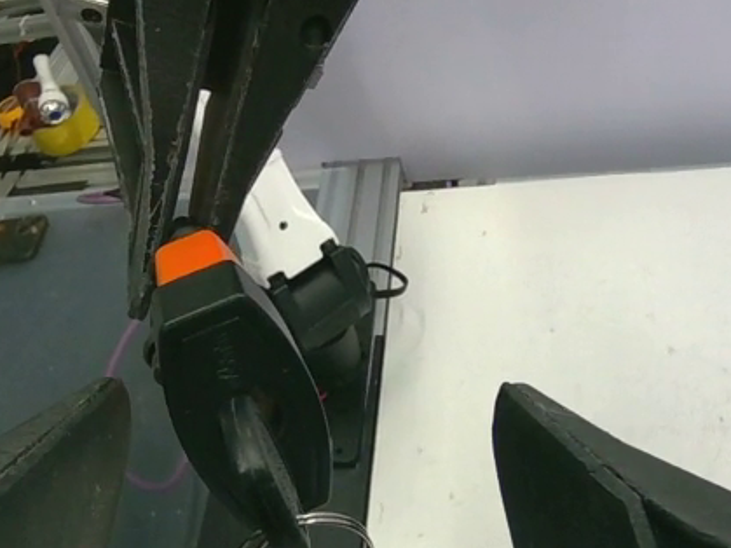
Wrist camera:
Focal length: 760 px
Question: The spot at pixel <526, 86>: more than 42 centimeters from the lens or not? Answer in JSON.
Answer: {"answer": true}

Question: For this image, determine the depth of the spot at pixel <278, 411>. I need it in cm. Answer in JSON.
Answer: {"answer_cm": 12}

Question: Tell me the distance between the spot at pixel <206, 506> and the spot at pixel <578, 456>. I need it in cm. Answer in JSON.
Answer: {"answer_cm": 56}

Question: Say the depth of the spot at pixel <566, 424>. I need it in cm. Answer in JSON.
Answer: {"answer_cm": 12}

